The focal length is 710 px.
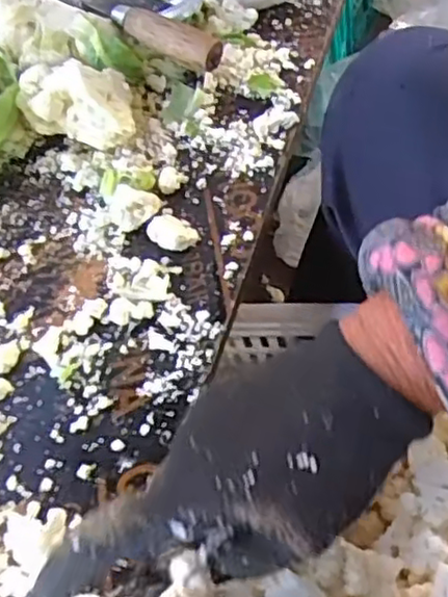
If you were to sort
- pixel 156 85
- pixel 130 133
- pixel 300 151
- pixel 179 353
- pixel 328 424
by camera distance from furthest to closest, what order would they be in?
pixel 300 151 → pixel 156 85 → pixel 130 133 → pixel 179 353 → pixel 328 424

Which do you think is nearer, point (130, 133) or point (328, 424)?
point (328, 424)

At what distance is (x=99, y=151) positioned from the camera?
0.60 metres

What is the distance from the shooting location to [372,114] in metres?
0.42

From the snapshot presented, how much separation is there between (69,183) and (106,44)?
0.411 ft

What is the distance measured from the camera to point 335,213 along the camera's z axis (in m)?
0.47

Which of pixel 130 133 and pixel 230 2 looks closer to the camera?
pixel 130 133

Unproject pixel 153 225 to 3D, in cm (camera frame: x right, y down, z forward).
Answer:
(-5.2, -5.8, 54.9)

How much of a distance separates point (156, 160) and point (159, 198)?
0.148 feet

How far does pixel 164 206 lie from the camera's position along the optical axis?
56.3cm

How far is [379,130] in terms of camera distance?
42.2 centimetres

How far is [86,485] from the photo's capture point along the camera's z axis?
0.47 m

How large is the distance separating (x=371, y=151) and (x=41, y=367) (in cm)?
26.8

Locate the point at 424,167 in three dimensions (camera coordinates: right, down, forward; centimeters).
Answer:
(12.5, -8.2, 42.3)

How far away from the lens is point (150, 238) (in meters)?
0.55

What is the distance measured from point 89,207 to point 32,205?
1.93 inches

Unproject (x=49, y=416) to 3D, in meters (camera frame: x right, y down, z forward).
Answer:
(-0.111, 0.073, 0.500)

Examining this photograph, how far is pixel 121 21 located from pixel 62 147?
0.12 m

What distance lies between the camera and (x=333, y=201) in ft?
1.52

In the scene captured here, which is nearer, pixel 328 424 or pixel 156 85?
pixel 328 424

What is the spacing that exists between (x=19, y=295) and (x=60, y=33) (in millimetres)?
227

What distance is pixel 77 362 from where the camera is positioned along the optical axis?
20.20 inches

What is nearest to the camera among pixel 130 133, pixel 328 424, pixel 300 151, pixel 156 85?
pixel 328 424
